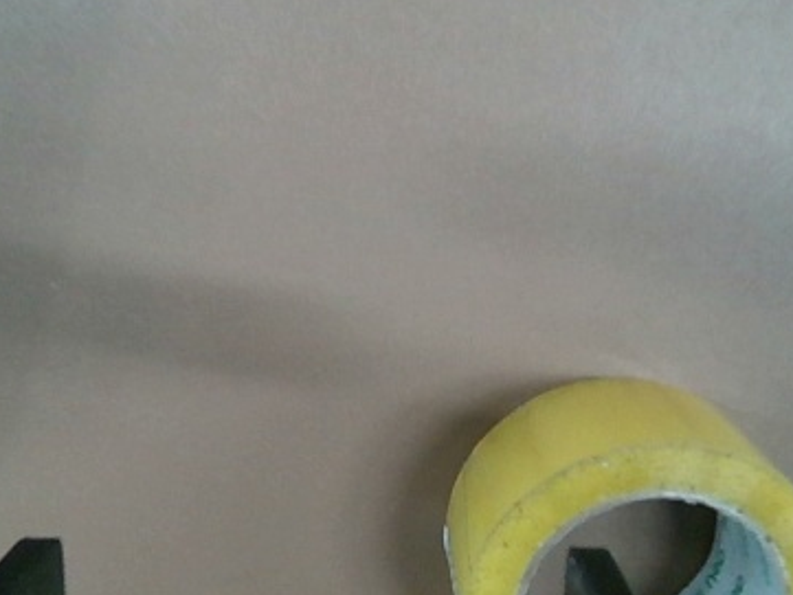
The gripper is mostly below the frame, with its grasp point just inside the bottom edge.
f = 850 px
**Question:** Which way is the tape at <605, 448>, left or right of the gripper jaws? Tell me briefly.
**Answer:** Right, that's it.

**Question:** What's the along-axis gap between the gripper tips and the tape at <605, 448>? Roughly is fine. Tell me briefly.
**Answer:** Around 7 cm forward.

